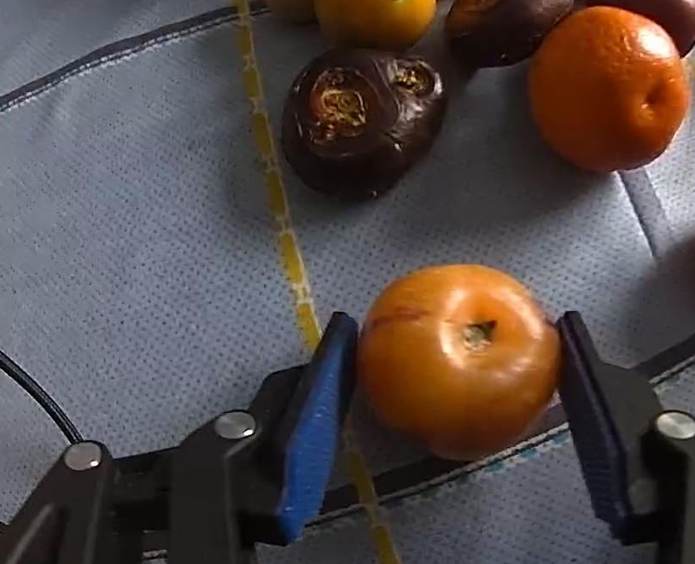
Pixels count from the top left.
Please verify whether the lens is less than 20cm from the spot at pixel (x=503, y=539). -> yes
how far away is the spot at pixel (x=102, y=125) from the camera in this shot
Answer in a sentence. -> The distance between the camera and the spot at pixel (x=102, y=125) comes out to 16cm.
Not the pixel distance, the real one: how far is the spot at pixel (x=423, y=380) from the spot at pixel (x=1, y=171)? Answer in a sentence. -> Between the spot at pixel (x=423, y=380) and the spot at pixel (x=1, y=171), the distance is 17cm.
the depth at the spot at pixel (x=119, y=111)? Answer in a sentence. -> The camera sees the spot at pixel (x=119, y=111) at a depth of 16cm.
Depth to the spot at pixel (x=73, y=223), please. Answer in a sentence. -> The spot at pixel (x=73, y=223) lies at roughly 15cm from the camera.
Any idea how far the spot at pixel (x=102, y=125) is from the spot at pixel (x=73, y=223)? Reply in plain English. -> Straight-line distance, the spot at pixel (x=102, y=125) to the spot at pixel (x=73, y=223): 4cm.
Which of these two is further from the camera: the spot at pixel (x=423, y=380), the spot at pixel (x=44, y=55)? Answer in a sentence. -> Measured from the camera, the farther of the spot at pixel (x=423, y=380) and the spot at pixel (x=44, y=55) is the spot at pixel (x=44, y=55).
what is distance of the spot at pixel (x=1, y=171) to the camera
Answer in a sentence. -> The camera depth at the spot at pixel (x=1, y=171) is 16cm.
